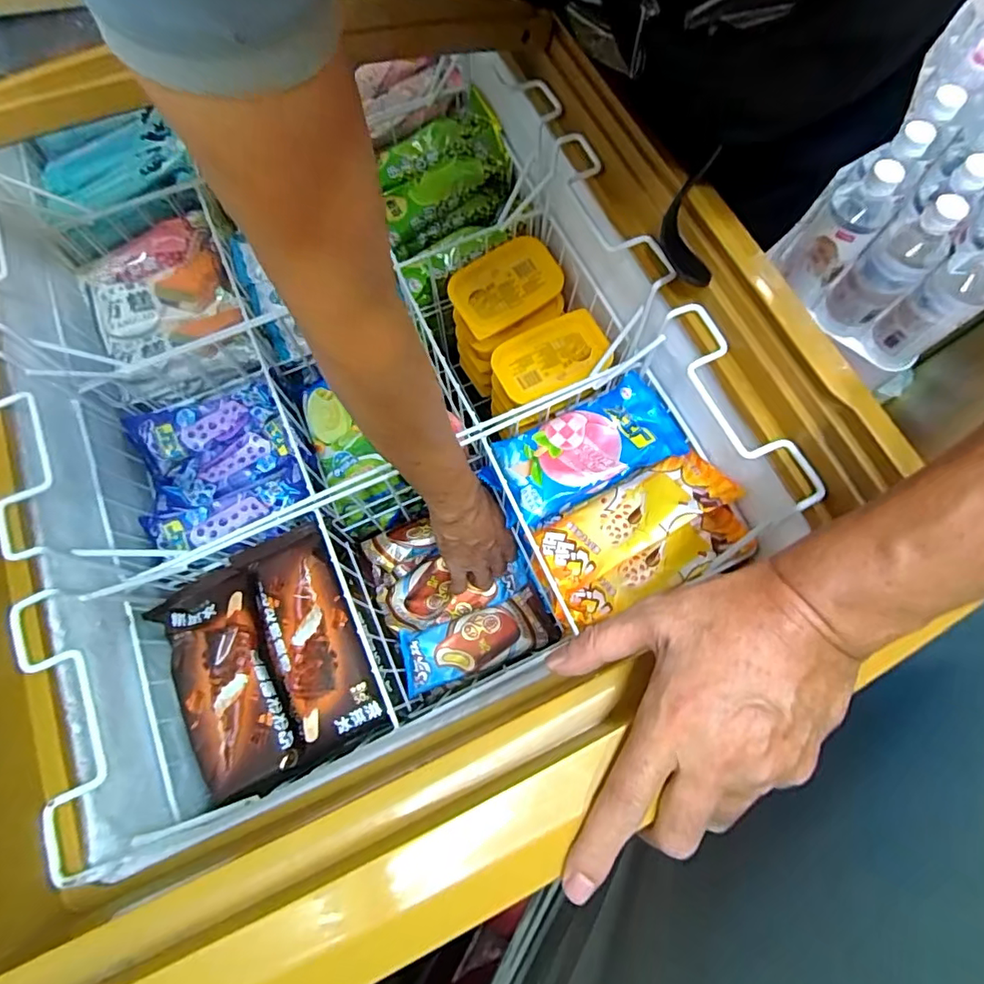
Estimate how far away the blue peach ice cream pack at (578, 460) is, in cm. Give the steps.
Opposite edges: (508, 487), (667, 407)
True span ≈ 17.7 cm
Span in pixels = √((667 - 508)² + (487 - 407)²) = 178 px
Focal length ≈ 520 px
Distance = focal length × true span / span in pixels = 520 × 17.7 / 178 = 51.7 cm
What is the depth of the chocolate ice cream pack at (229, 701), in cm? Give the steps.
Opposite edges: (191, 584), (263, 789)
True span ≈ 19.9 cm
Span in pixels = √((263 - 191)² + (789 - 584)²) = 217 px
Distance = focal length × true span / span in pixels = 520 × 19.9 / 217 = 47.7 cm
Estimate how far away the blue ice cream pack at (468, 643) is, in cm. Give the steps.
Opposite edges: (403, 667), (550, 617)
True span ≈ 17.9 cm
Span in pixels = √((550 - 403)² + (667 - 617)²) = 155 px
Distance = focal length × true span / span in pixels = 520 × 17.9 / 155 = 60.1 cm
